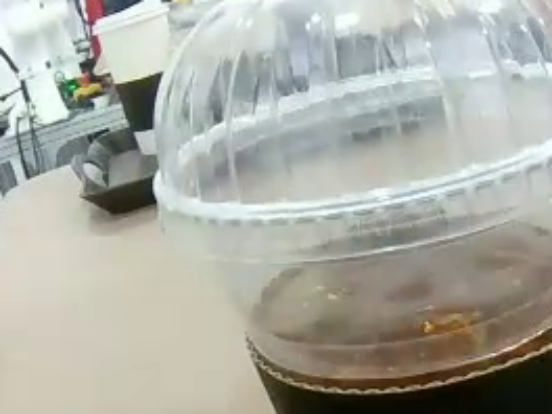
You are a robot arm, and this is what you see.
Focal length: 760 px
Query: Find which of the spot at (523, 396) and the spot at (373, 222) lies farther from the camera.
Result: The spot at (523, 396) is more distant.
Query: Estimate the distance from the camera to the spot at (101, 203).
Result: It's roughly 69.9 centimetres from the lens.
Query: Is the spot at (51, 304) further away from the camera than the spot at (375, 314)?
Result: yes
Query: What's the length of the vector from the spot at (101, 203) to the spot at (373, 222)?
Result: It's about 61.9 centimetres.
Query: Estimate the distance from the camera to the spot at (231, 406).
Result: 35.2 centimetres from the camera.
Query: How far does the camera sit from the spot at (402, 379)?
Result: The depth is 12.9 centimetres.
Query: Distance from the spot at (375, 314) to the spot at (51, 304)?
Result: 46.1 centimetres or so.
